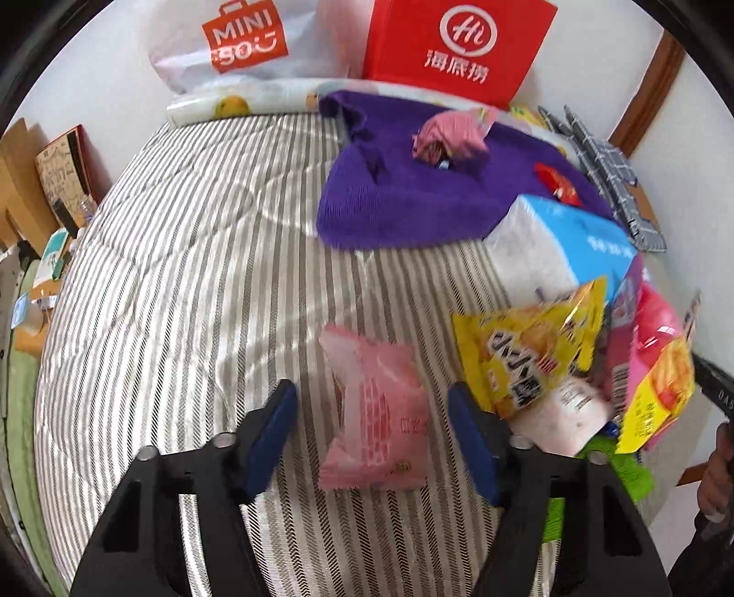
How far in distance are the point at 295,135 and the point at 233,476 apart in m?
0.29

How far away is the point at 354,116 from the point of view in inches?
8.76

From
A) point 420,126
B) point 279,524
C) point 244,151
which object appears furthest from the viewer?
point 420,126

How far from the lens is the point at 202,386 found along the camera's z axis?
4.66 inches

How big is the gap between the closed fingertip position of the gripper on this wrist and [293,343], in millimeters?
46

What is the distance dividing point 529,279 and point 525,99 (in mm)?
535

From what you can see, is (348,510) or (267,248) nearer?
(348,510)

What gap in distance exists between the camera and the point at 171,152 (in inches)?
8.09

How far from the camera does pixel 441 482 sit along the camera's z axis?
11.7 centimetres

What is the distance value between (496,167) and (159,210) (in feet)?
1.14

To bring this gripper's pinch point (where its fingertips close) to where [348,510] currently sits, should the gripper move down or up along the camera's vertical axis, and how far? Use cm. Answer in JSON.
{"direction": "down", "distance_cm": 5.4}

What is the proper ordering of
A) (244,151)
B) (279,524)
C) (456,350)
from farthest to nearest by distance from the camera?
(244,151), (456,350), (279,524)

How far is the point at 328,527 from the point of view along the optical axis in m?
0.10

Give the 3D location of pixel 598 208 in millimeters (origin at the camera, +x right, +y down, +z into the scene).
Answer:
(294, -136, 261)

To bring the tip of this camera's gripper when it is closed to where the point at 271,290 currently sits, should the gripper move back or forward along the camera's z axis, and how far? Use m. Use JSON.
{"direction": "forward", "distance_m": 0.021}

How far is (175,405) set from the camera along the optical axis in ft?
0.36

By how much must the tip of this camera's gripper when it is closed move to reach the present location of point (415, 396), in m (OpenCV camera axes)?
(0.018, -0.001, -0.019)

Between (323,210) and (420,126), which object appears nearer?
(323,210)

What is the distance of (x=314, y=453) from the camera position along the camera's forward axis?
0.376ft

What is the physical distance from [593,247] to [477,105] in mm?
288

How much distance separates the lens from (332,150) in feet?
0.77

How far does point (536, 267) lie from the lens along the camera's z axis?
6.06 inches

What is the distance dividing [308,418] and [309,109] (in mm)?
323

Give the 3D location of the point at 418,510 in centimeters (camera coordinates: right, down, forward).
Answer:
(2.1, 9.3, 10.8)

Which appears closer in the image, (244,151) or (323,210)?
(323,210)

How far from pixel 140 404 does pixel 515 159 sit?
45.3 cm

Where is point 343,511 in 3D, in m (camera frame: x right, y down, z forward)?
(-0.013, 0.089, 0.103)
